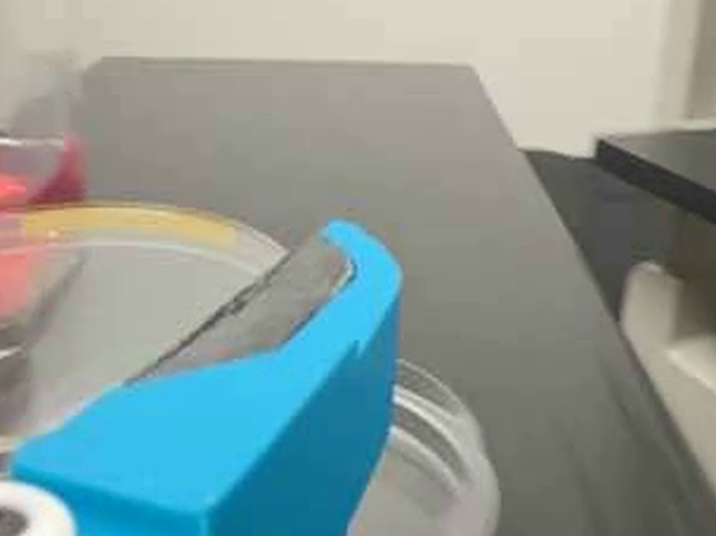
The point at column 232, row 97 and the point at column 504, row 336: which is further from the camera?
The point at column 232, row 97 is farther.

distance from camera to the point at column 492, row 192 in inches?
Approximately 16.5 inches.

Measure the point at column 693, row 388 to the point at column 407, row 38, straight line. In inches, please.
Somewhere around 28.2 inches.

Estimate how far the point at column 232, row 97 lies from the point at column 483, row 3 in the physical scene. In inches, please.
About 22.0 inches.

Can you tell how far the point at column 693, row 388 is from the camera in inches?
16.7 inches or so.

The point at column 407, row 38 closer than 29 inches to the lens?
No.

Find the distance between the point at column 537, row 263 and the camera. In inches, please.
It's about 13.6 inches away.

